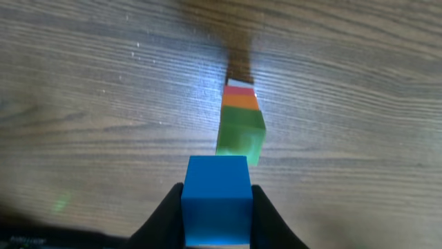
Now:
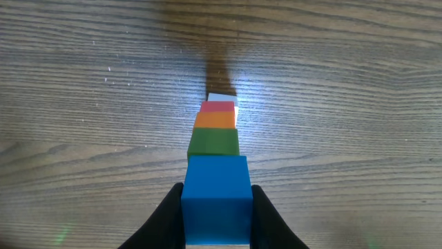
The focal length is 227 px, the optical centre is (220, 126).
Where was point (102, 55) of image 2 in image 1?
[133, 31]
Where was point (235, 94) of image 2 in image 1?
[252, 83]
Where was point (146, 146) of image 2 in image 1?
[160, 123]
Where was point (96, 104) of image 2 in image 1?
[119, 77]
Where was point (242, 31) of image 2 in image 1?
[268, 25]
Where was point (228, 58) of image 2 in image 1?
[252, 48]
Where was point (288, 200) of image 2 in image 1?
[285, 190]
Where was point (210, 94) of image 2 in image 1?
[229, 80]
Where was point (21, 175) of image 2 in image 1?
[35, 138]
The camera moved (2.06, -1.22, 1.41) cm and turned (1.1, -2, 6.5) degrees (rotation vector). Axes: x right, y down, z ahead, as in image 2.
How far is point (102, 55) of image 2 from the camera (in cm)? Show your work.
Same point in image 1: (133, 31)
Lens distortion: small
Corrected for the turn = (133, 31) rotated by (-1.1, 2, -6.5) degrees = (133, 47)
Shift in x = 133 − 102 = 31 px
Pixels from centre = 133 − 220 = -87 px
Depth = (focal length × move right − pixels from centre × move ahead) / shift = (227 × 2.06 − (-87) × 1.41) / 31 = (467.62 − (-122.67)) / 31 = 590.29 / 31 = 19.0 cm
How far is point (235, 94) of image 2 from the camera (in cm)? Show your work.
Same point in image 1: (252, 83)
Lens distortion: small
Corrected for the turn = (252, 83) rotated by (-1.1, 2, -6.5) degrees = (255, 83)
Shift in x = 255 − 235 = 20 px
Pixels from centre = 255 − 220 = 35 px
Depth = (focal length × move right − pixels from centre × move ahead) / shift = (227 × 2.06 − 35 × 1.41) / 20 = (467.62 − 49.35) / 20 = 418.27 / 20 = 20.9 cm
